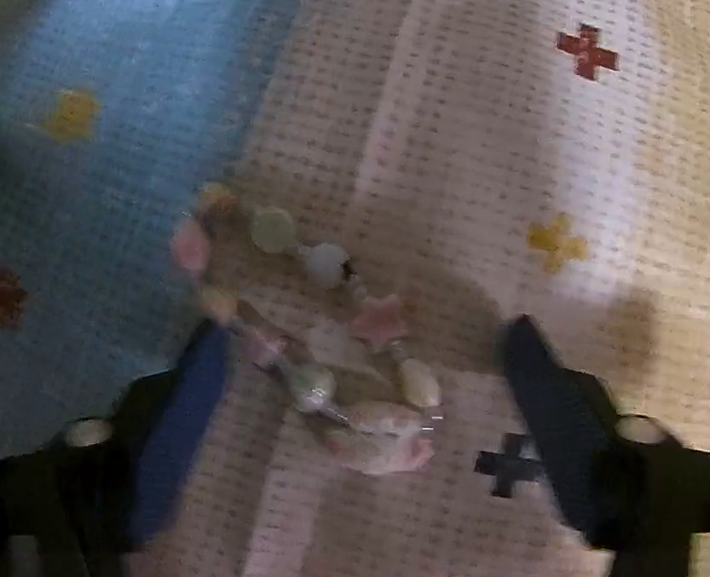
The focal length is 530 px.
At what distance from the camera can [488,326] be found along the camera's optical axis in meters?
0.12

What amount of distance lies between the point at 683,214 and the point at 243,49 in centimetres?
13.2

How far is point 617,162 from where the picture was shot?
0.414 feet

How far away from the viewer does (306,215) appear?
12.5 cm

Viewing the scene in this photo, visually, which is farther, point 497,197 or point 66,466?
point 497,197

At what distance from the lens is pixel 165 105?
5.11 inches

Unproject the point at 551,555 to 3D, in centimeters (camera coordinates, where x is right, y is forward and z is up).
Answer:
(4.8, 11.4, -7.0)

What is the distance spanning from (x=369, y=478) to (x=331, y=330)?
37 mm

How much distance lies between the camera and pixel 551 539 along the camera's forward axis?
11.5 cm

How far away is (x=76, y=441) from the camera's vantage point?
7.7 cm

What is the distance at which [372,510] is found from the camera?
117 mm

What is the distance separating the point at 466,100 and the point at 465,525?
0.11 meters

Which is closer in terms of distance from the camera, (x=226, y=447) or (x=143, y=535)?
(x=143, y=535)

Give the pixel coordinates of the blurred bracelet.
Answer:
[308, 320]

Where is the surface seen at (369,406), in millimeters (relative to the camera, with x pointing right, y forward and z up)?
(3, 119, -27)

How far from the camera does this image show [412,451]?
0.386ft

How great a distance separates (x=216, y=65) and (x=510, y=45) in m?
0.08
